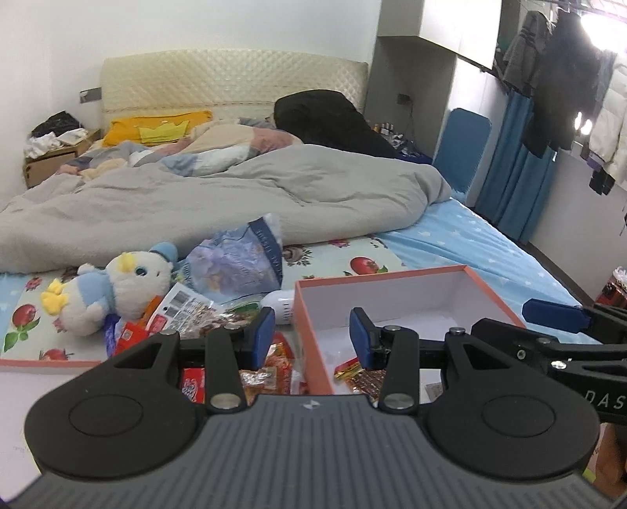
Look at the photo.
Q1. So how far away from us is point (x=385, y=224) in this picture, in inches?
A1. about 30.8 inches

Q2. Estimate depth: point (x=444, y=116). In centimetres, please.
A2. about 175.3 centimetres

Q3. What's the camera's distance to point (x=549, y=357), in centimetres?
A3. about 9.9 centimetres

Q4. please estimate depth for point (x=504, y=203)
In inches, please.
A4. about 83.3 inches

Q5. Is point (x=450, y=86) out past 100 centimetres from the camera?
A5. yep

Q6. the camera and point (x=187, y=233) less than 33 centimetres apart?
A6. nope

